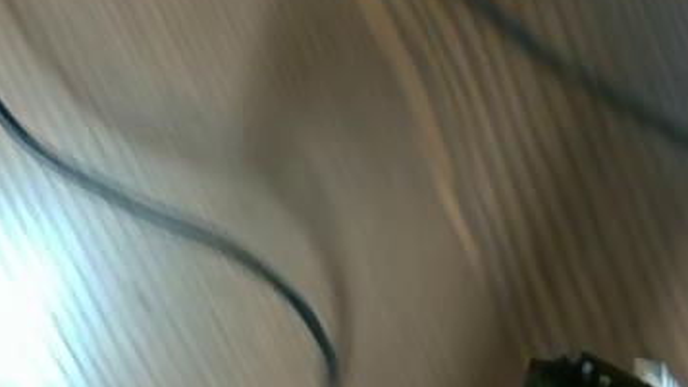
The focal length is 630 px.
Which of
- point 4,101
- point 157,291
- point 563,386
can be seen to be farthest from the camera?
point 157,291

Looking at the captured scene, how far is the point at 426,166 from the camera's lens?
264mm

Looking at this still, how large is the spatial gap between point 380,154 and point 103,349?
0.446 ft

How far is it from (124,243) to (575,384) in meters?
0.183

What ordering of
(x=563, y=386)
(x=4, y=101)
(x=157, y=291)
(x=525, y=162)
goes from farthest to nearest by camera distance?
(x=525, y=162) → (x=157, y=291) → (x=4, y=101) → (x=563, y=386)

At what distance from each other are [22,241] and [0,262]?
0.039 feet

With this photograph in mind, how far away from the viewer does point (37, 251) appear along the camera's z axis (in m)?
0.230

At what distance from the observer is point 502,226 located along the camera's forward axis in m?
0.275

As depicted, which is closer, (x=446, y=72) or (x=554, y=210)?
(x=446, y=72)

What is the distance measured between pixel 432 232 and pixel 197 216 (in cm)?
9.7

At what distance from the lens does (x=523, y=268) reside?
0.281 m

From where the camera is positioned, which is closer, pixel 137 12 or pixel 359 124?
pixel 137 12

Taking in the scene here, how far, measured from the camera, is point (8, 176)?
0.731 feet

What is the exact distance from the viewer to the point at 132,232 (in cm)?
23.8

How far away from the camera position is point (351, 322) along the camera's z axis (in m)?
0.265

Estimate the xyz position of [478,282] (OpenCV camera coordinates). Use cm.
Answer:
(5.5, 3.7, 27.6)

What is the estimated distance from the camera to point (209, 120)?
0.239 metres

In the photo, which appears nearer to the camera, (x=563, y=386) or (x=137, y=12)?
(x=563, y=386)

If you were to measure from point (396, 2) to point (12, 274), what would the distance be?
18.5 cm

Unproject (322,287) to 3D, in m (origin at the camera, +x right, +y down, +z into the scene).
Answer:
(-0.010, 0.038, 0.260)

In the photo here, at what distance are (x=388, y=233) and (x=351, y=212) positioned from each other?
1.8 cm

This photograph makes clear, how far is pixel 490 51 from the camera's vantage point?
0.263 metres

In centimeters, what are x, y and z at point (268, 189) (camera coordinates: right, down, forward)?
(-3.1, -0.2, 24.9)
